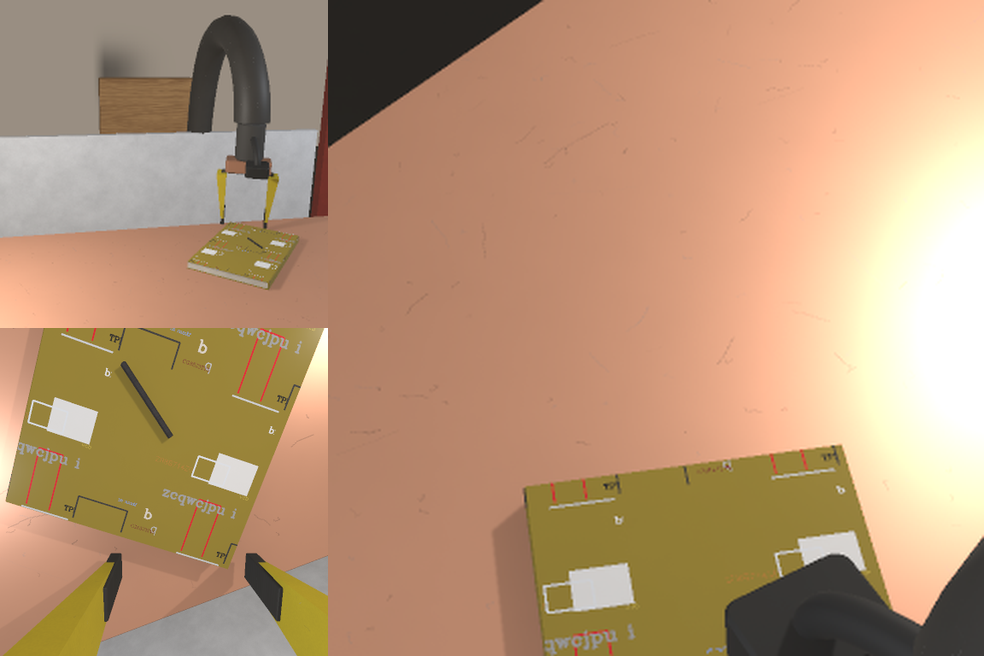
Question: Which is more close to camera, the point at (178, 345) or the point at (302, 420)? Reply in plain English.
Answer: Out of the point at (178, 345) and the point at (302, 420), closest to the camera is the point at (178, 345).

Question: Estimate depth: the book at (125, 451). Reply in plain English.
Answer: The camera is separated from the book at (125, 451) by 4.9 inches.

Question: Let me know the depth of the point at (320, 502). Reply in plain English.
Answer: From where the picture was taken, the point at (320, 502) is about 5.8 inches away.

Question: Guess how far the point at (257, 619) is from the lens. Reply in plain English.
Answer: From the viewpoint of this photo, the point at (257, 619) is 20.6 inches away.

